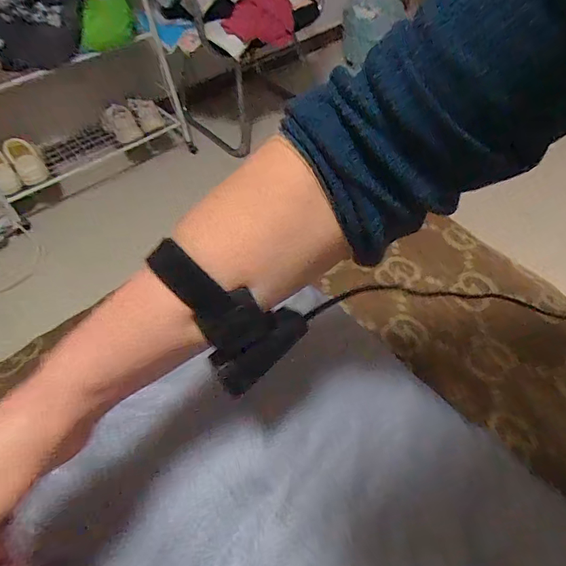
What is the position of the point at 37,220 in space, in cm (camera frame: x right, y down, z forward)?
(-89.2, -22.8, 159.8)

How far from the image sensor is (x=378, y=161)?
0.214m

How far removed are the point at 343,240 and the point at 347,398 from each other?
0.804ft

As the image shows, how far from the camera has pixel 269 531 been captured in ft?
1.249

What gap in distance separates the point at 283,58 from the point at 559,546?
1865 mm

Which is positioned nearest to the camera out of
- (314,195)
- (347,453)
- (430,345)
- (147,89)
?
(314,195)

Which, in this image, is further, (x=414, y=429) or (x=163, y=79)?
(x=163, y=79)

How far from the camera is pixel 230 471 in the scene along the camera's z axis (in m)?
0.393

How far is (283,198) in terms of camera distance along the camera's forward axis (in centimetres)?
23.1

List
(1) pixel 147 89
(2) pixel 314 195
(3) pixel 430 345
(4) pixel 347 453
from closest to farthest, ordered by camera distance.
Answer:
(2) pixel 314 195
(4) pixel 347 453
(3) pixel 430 345
(1) pixel 147 89

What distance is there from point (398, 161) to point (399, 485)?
335mm

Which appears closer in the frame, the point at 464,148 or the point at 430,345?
the point at 464,148

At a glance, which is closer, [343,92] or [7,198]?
[343,92]

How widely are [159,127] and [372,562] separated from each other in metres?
1.660

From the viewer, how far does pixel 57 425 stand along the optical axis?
0.232 m

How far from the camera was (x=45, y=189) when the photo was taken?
1.522 m

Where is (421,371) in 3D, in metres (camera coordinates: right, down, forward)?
(0.192, 0.121, 0.587)

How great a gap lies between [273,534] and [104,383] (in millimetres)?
237

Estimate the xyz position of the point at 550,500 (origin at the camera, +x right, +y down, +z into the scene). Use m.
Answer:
(0.285, 0.231, 0.450)

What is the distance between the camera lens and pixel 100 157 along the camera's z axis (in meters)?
1.604

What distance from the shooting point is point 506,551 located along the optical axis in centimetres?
40.2

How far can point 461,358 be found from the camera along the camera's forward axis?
1.979 feet

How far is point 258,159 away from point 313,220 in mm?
46
